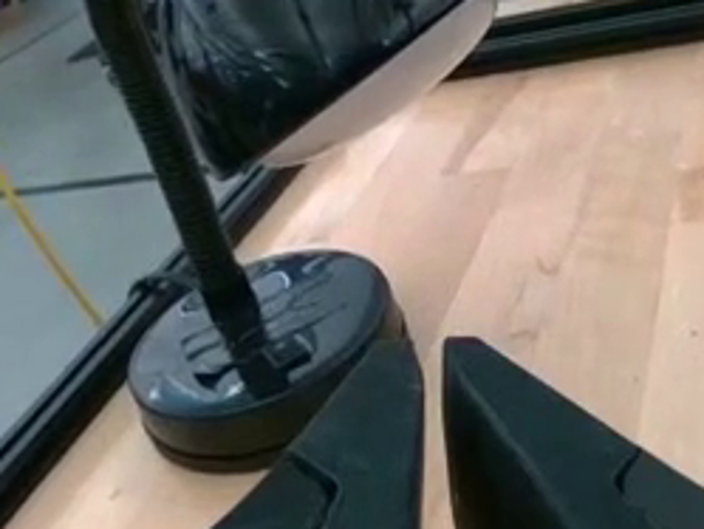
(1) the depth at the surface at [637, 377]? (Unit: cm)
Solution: Maybe 35.5 centimeters.
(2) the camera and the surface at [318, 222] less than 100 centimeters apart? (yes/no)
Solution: Yes
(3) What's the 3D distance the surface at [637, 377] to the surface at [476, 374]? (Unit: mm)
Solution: Somewhere around 279 millimeters.
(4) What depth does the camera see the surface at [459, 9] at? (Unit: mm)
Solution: The camera is 252 millimeters from the surface at [459, 9].
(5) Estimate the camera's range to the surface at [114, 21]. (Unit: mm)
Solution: Depth: 358 millimeters.
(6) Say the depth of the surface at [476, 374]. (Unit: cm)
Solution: The depth is 9.5 centimeters.
